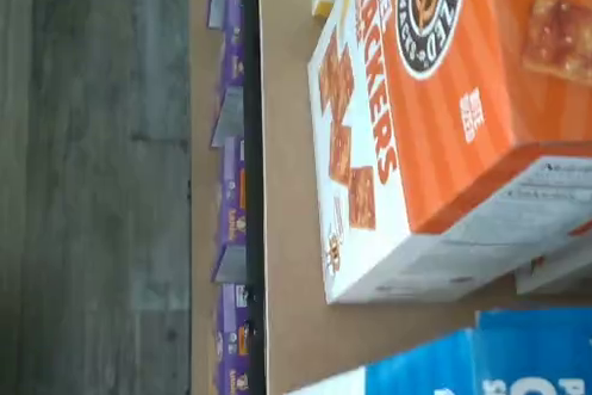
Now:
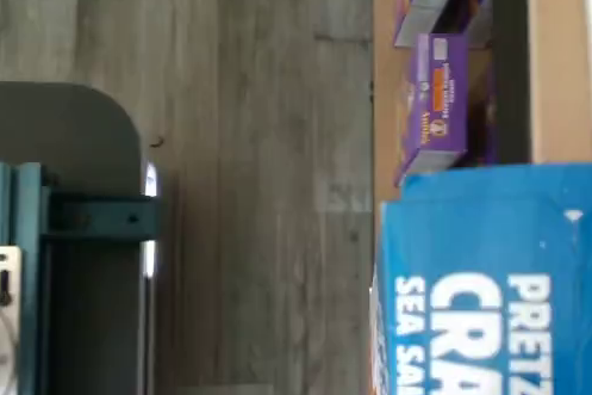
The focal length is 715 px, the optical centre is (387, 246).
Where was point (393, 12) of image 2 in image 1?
[210, 116]
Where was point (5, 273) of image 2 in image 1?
out of view
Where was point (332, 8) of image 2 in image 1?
[151, 112]
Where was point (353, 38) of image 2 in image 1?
[172, 139]
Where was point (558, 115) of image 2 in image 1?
[280, 210]
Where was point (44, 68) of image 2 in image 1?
out of view
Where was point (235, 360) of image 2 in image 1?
out of view
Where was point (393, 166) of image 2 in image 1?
[209, 263]
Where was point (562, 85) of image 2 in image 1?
[285, 184]
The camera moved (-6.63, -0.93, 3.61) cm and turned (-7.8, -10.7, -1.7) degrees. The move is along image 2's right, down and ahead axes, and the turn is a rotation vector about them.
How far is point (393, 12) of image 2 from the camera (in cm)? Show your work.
In image 1: (210, 116)
Lens distortion: small
Without the rotation = (210, 116) rotated by (7.8, 10.7, 1.7) degrees = (349, 14)
Shift in x = 349 − 393 = -44 px
Pixels from centre = 349 − 387 = -38 px
Depth = (focal length × move right − pixels from centre × move ahead) / shift = (715 × (-6.63) − (-38) × 3.61) / (-44) = (-4740.45 − (-137.18)) / (-44) = -4603.27 / (-44) = 104.6 cm
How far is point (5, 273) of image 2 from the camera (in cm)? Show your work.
In image 1: out of view, so can't triangulate
Depth ≈ 60.9 cm
